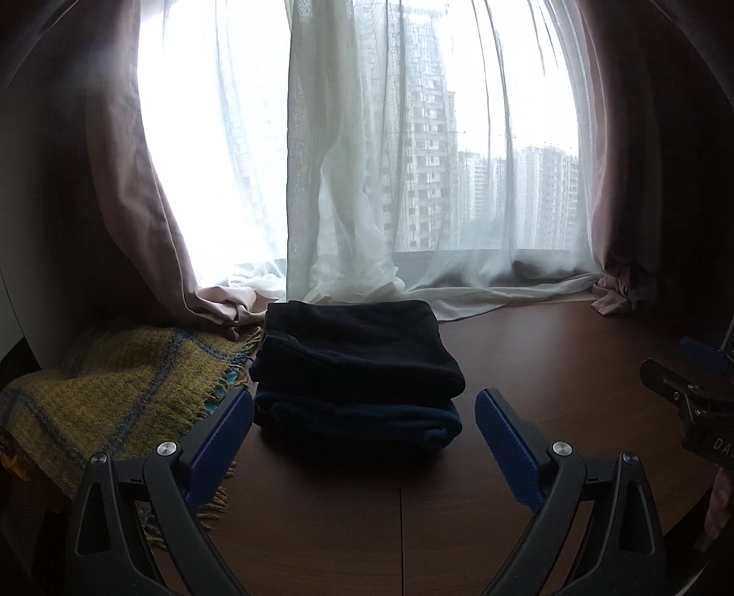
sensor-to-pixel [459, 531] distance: 9.3 inches.
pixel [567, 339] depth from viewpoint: 20.1 inches.
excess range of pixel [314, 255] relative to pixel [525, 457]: 21.1 inches.
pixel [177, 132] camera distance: 19.5 inches.
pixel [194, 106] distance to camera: 18.8 inches.
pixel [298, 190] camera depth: 18.4 inches.
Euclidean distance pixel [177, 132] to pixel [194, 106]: 3.1 inches.
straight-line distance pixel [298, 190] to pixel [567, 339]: 25.3 inches.
